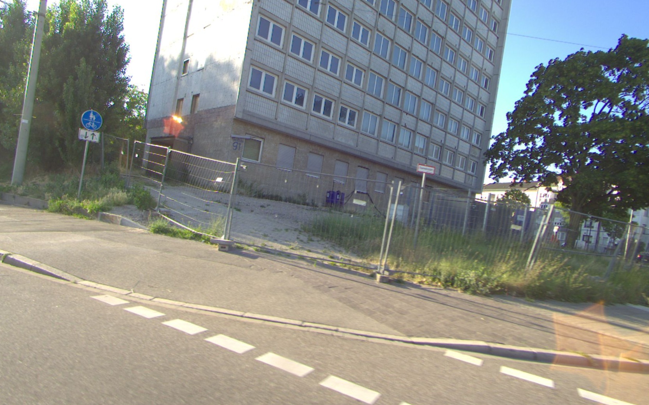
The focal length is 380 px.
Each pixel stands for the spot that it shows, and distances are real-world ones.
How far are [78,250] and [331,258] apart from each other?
533 cm

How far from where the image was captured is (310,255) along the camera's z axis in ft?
31.0

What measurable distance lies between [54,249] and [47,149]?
40.3ft

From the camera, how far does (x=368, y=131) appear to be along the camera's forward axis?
27399mm

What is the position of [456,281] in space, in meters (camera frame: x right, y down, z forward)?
(2.84, 1.63, 8.29)

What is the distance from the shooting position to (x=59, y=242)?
742 centimetres

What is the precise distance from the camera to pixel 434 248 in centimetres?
1050

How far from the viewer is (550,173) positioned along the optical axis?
22276mm

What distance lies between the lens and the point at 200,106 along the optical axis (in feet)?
76.7

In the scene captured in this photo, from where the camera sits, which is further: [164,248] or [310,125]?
[310,125]

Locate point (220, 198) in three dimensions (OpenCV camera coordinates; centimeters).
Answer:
(-482, -17, 1763)

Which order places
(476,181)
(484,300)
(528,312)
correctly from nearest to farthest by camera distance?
(528,312) → (484,300) → (476,181)

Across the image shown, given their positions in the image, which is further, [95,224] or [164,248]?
[95,224]

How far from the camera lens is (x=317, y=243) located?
11172 mm

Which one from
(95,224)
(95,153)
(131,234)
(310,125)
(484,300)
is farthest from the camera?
(310,125)

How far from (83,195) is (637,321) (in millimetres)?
15246

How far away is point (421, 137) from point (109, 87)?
2286 centimetres

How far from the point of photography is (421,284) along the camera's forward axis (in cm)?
814

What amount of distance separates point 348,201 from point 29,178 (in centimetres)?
1761

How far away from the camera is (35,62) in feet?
49.5

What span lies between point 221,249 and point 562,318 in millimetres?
6855

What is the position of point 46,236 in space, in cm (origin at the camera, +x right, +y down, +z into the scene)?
(-572, 68, 780)

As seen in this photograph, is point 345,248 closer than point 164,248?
No
